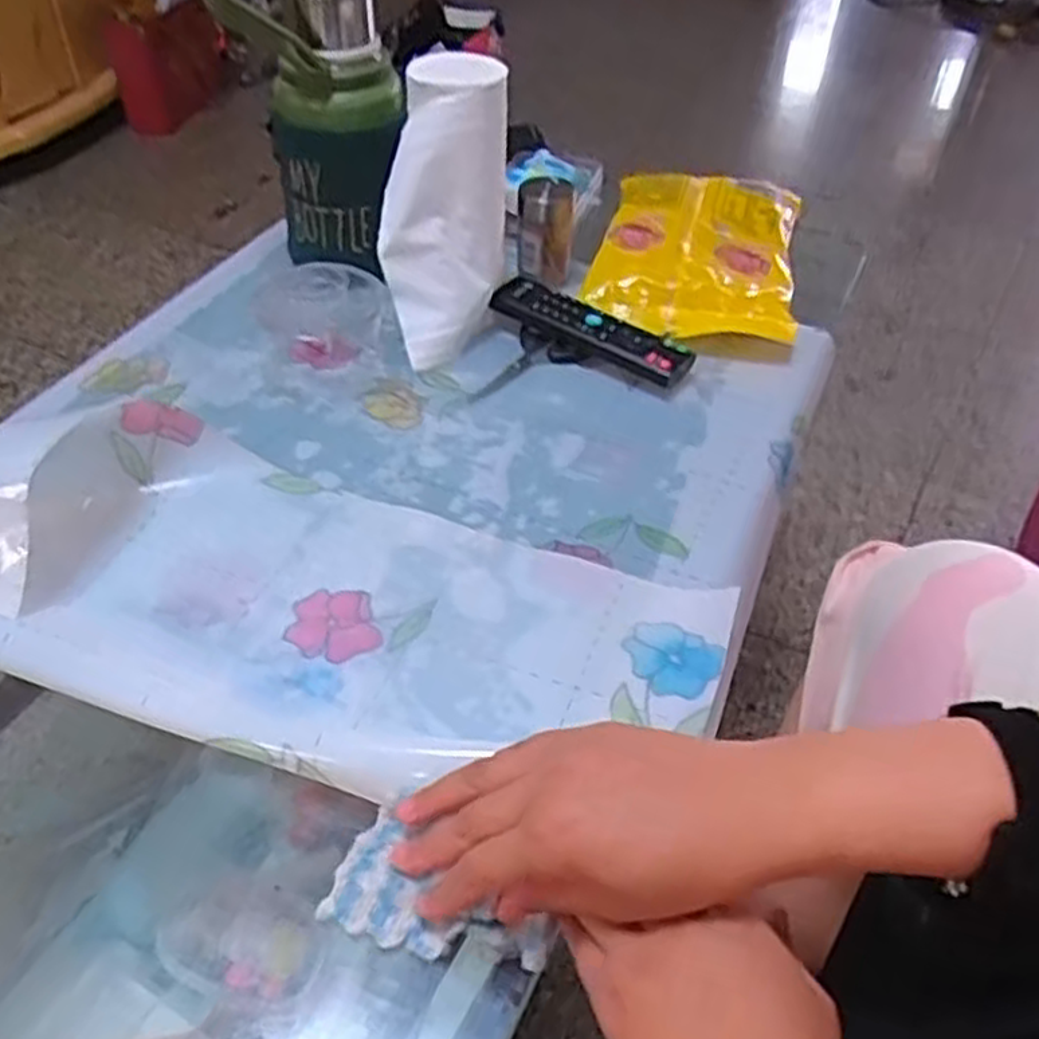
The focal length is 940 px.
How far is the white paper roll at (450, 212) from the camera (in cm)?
66.7
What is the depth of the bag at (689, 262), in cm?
76.1
